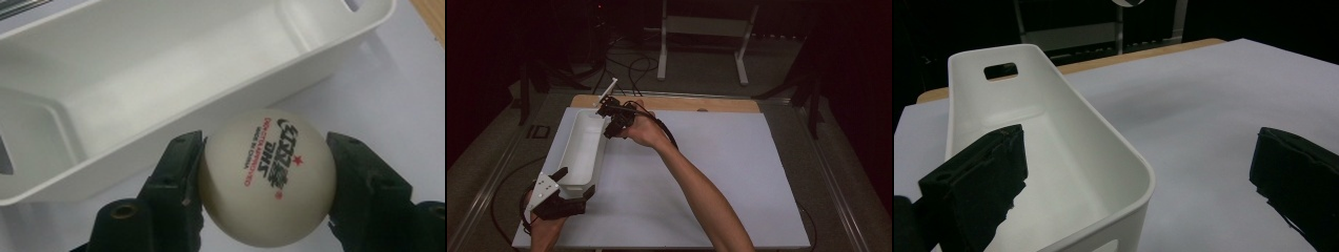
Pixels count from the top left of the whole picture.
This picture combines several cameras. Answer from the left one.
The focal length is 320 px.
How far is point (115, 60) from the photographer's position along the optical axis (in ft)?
0.88

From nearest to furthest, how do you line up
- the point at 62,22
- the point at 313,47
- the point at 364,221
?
the point at 364,221 < the point at 62,22 < the point at 313,47

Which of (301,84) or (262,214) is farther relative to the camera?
(301,84)

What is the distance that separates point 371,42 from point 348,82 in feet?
0.16

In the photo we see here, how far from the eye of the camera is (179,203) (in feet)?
0.25

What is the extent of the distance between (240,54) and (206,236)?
0.17 m

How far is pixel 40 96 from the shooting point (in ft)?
0.86

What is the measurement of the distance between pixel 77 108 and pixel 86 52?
63mm

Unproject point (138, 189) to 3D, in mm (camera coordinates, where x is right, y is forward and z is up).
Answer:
(-70, 265, -54)

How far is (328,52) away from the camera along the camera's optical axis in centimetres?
20.5

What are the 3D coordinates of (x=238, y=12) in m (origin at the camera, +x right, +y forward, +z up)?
(0.016, 0.295, 0.104)

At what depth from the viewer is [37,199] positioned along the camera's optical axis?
0.601 feet

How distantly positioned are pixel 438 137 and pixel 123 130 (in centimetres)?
28.0

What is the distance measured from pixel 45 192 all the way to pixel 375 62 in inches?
11.39

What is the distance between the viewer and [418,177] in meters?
0.27

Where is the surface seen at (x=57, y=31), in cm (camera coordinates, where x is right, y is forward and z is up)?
(-10.7, 21.1, 6.1)

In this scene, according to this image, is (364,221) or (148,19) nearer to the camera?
(364,221)

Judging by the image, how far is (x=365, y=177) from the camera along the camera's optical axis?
7.6 cm

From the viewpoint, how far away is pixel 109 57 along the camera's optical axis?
26.2 centimetres

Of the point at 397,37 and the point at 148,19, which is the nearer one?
the point at 148,19

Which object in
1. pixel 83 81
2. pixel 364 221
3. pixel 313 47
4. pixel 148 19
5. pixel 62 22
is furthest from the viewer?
pixel 313 47

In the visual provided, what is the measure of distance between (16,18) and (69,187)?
208 mm

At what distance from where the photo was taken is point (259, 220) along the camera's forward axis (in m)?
0.08
